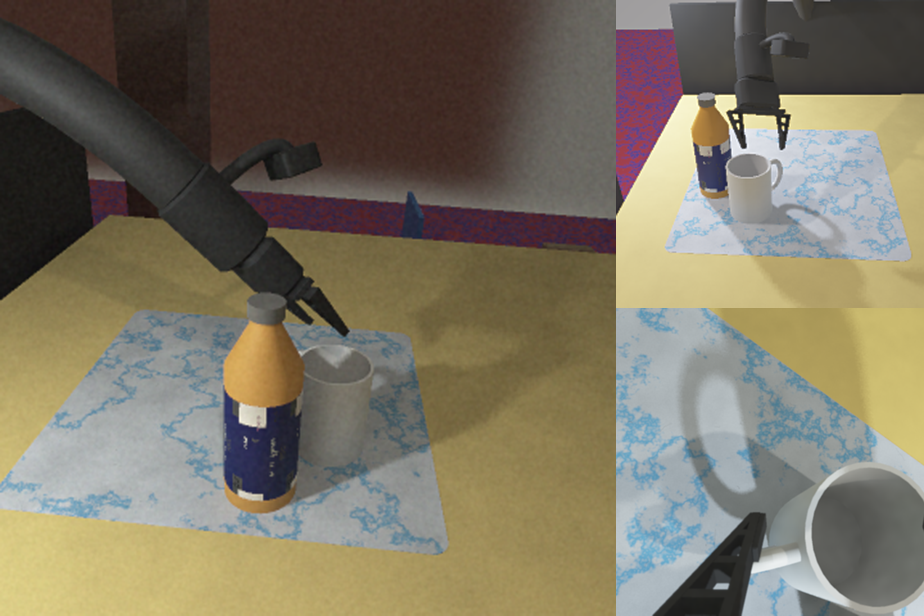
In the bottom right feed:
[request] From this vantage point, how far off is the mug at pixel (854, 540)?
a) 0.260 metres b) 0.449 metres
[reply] a
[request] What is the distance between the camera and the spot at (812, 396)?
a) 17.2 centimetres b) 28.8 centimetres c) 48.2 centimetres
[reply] b
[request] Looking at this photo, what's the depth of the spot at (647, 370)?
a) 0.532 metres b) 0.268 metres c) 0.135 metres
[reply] b
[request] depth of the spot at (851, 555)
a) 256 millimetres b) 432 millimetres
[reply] a
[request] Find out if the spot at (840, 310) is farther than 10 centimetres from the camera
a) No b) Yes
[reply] b
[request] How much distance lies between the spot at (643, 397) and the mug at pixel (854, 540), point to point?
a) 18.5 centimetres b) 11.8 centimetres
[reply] a
